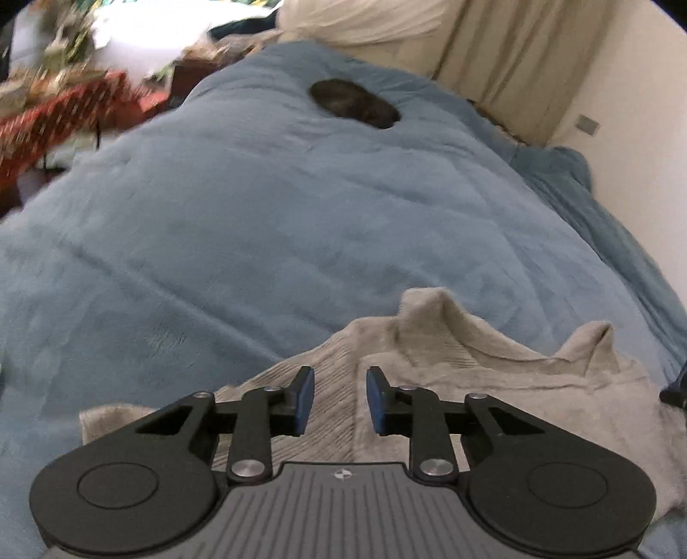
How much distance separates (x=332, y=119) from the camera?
26.49 inches

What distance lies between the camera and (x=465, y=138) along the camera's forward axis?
787mm

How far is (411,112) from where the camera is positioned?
931mm

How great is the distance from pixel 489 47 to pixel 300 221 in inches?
63.06

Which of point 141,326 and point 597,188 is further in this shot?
point 597,188

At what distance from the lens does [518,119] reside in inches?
53.26

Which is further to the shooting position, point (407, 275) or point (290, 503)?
point (407, 275)

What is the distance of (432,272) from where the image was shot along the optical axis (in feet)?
1.016

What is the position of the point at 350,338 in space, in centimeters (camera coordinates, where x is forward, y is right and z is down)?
(21.3, 0.3, 2.6)

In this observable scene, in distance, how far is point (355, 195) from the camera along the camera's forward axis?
1.277 feet

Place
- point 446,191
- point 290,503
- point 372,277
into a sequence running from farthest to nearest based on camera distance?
point 446,191
point 372,277
point 290,503

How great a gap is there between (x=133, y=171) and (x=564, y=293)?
54.0 cm

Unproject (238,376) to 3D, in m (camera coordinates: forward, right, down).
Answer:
(0.176, -0.062, 0.045)

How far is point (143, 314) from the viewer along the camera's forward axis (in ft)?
0.541

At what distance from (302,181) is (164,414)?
0.343 metres

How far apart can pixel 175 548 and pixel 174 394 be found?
129mm

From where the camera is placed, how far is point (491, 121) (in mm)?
1369
